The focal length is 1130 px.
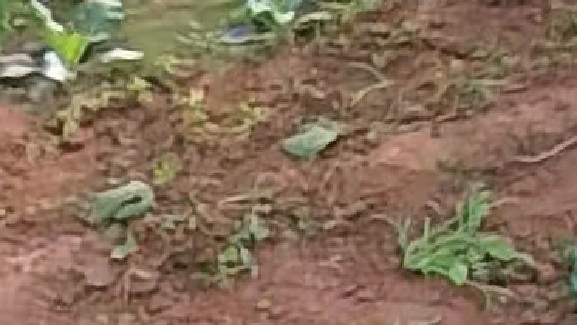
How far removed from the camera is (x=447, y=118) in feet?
6.191

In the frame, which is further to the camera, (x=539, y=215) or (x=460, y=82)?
(x=460, y=82)

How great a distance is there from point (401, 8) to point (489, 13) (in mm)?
186

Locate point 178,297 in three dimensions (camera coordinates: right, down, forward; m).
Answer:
(-0.157, 0.195, 1.642)

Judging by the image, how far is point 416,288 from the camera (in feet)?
5.331

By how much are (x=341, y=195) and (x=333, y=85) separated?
35.3 cm

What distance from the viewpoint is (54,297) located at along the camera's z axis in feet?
5.434

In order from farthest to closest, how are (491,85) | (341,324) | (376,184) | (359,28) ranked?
(359,28), (491,85), (376,184), (341,324)

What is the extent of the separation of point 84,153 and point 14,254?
1.112 ft

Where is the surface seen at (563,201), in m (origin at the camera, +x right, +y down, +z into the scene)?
(0.434, 0.061, 1.753)

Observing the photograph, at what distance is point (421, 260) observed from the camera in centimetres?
164.9

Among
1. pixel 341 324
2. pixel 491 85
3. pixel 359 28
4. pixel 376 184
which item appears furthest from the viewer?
pixel 359 28

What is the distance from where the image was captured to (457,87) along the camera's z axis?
1.952 metres

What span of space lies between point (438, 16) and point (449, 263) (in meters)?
0.813

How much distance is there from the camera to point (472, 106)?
1911 mm

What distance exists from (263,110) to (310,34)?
0.909 ft

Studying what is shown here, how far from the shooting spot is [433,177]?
1.797m

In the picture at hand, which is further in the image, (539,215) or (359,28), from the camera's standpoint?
(359,28)

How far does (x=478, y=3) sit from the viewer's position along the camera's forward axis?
2.328 m

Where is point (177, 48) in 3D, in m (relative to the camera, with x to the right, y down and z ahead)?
(-0.217, -0.223, 2.288)

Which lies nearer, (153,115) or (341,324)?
(341,324)

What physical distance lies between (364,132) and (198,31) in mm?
541

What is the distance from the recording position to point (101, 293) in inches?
64.96
